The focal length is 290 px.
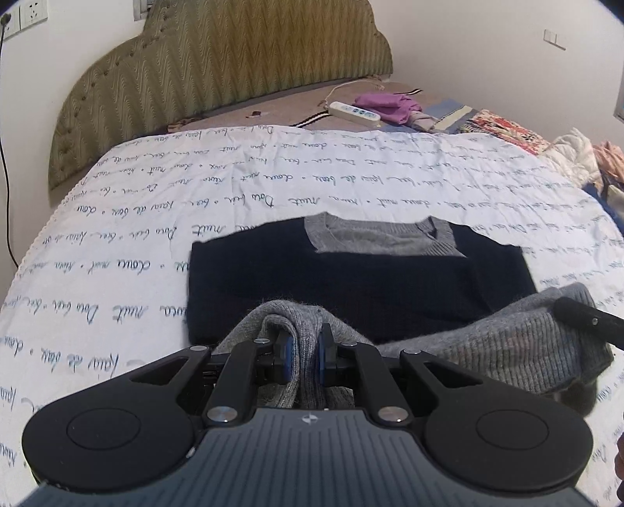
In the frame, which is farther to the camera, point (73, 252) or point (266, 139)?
point (266, 139)

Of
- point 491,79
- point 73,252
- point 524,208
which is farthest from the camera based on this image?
point 491,79

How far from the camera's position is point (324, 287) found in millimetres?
279

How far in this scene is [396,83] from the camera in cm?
146.7

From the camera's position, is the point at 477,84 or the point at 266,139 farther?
the point at 477,84

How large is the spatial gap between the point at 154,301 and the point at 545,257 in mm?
562

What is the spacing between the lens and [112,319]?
25.5 cm

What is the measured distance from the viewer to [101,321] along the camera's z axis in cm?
25.1

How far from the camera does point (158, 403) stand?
0.198 ft

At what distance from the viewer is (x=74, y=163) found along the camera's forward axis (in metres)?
0.563

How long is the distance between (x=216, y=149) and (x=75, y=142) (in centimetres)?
44.8

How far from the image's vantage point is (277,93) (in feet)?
3.584

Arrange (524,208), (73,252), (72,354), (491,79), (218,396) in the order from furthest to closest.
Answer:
1. (491,79)
2. (524,208)
3. (73,252)
4. (72,354)
5. (218,396)

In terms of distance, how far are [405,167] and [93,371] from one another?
1.904 ft

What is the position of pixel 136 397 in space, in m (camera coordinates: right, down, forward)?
(-0.045, 0.035, 0.060)

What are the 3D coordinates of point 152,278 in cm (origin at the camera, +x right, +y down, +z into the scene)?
(-17.9, 1.9, 30.1)

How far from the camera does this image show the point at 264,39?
2.788ft

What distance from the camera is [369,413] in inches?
2.47

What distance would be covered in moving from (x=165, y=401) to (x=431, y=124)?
40.25 inches

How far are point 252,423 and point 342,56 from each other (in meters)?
1.654

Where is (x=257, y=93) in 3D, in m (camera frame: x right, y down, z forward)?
(-0.199, -0.656, 0.985)

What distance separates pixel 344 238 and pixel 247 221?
0.428ft

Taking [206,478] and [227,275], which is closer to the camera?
[206,478]
